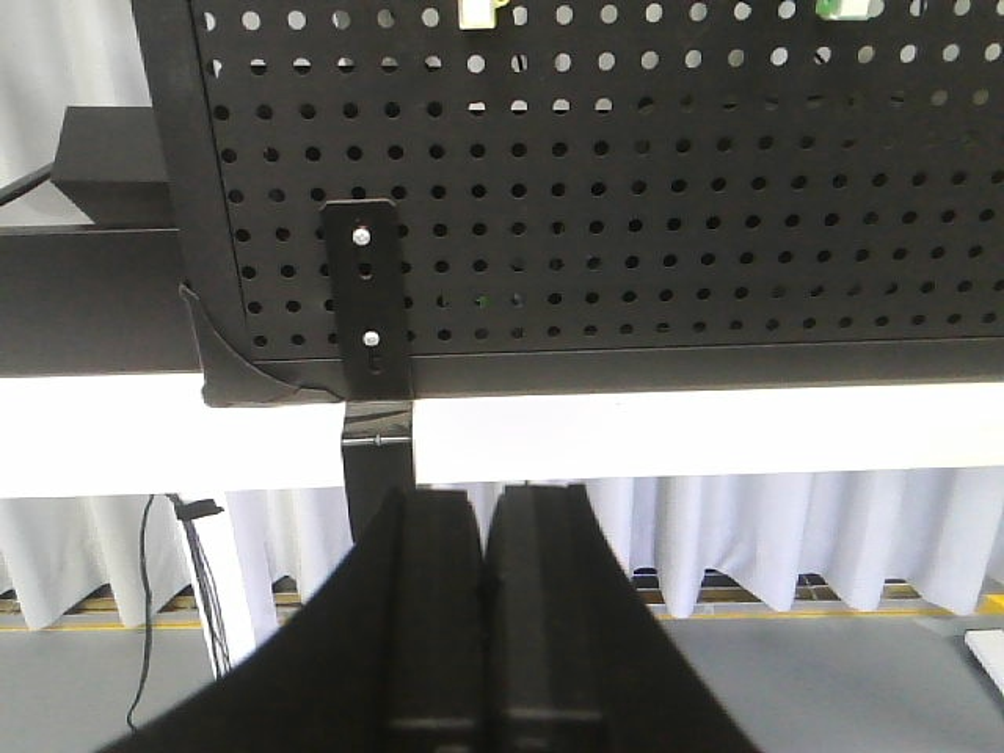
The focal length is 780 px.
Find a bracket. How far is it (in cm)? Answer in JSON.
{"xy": [361, 228], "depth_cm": 31.7}
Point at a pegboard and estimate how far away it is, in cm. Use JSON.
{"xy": [615, 176], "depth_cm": 31.7}
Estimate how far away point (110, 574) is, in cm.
126.6
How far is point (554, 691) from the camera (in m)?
0.071
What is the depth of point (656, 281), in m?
0.337
